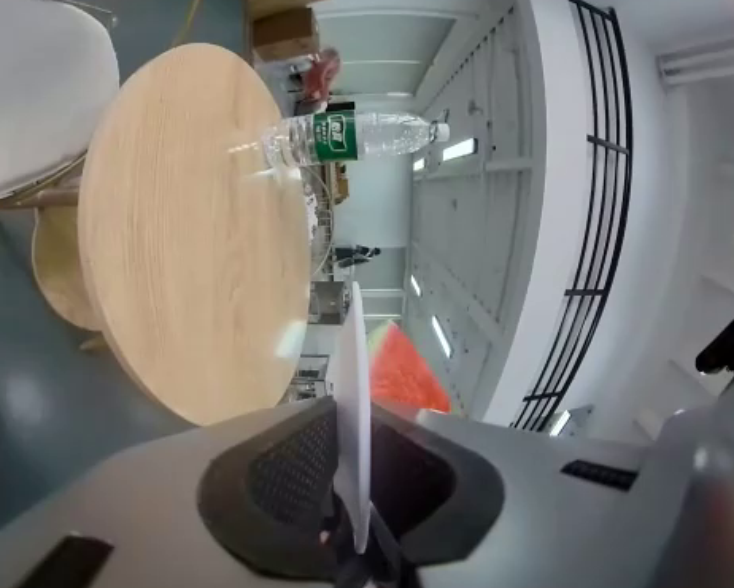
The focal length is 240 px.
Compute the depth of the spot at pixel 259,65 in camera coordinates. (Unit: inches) 73.9 in
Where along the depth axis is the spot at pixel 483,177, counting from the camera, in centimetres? 276.2 cm
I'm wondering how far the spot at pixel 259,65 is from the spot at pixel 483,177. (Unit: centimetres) 303.1 cm
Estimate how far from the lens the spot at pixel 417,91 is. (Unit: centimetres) 432.8 cm
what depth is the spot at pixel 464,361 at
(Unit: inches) 140.8 in
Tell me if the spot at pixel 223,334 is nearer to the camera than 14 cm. no
